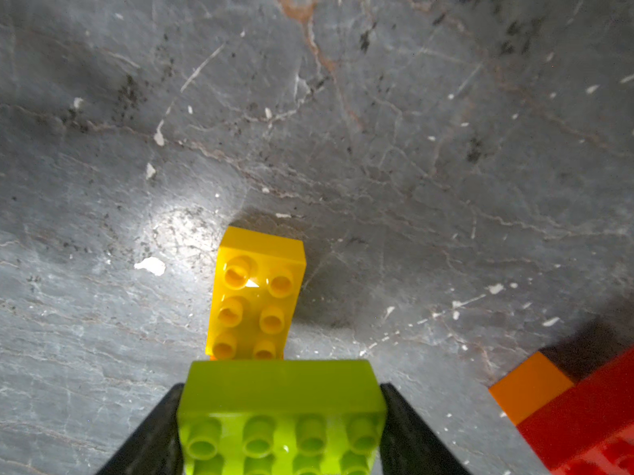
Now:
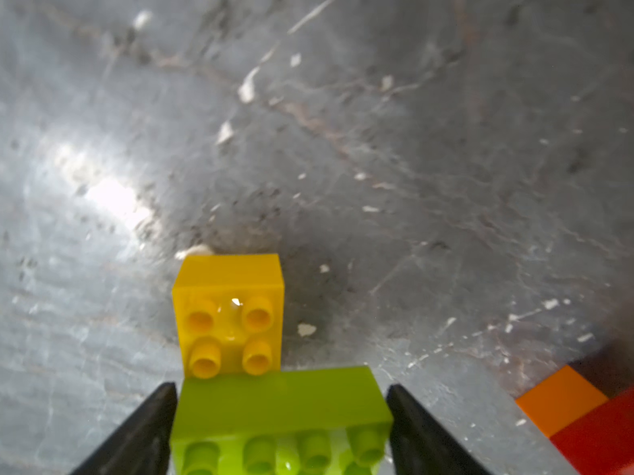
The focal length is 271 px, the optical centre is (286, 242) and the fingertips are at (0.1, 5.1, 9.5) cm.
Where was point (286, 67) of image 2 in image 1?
[185, 115]
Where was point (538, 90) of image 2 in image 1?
[409, 96]
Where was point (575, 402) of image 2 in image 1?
[543, 388]
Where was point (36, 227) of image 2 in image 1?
[36, 253]
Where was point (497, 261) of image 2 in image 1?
[420, 251]
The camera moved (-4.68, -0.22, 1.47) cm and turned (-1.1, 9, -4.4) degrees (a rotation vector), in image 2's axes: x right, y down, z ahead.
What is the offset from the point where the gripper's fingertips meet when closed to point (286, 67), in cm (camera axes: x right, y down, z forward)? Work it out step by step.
Same point in image 1: (185, 115)
Lens distortion: small
Without the rotation = (185, 115) rotated by (1.1, -9, 4.4) degrees = (143, 89)
Disparity in x = 143 - 286 = -143 px
Pixels from centre = 143 - 286 = -143 px
Depth = (focal length · move right - pixels from centre · move ahead) / disparity = (271 · (-4.68) - (-143) · 1.47) / (-143) = (-1268.28 - (-210.21)) / (-143) = -1058.07 / (-143) = 7.4 cm
Right of the camera ≈ 0.0 cm
Down from the camera ≈ -4.5 cm
Offset = (right, down, depth) - fingertips = (0.0, -4.5, 7.4) - (0.1, 5.1, 9.5) = (-0.1, -9.6, -2.1) cm
Between the fingers? no
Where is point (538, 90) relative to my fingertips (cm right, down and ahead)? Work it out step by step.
Same point in image 1: (409, 96)
Lens distortion: small
Without the rotation = (409, 96) rotated by (1.1, -9, 4.4) degrees = (372, 106)
Disparity in x = 372 - 538 = -166 px
Pixels from centre = 372 - 286 = 86 px
Depth = (focal length · move right - pixels from centre · move ahead) / disparity = (271 · (-4.68) - 86 · 1.47) / (-166) = (-1268.28 - 126.42) / (-166) = -1394.7 / (-166) = 8.4 cm
Right of the camera ≈ 7.9 cm
Down from the camera ≈ -4.4 cm
Offset = (right, down, depth) - fingertips = (7.9, -4.4, 8.4) - (0.1, 5.1, 9.5) = (7.8, -9.5, -1.1) cm
Between the fingers? no
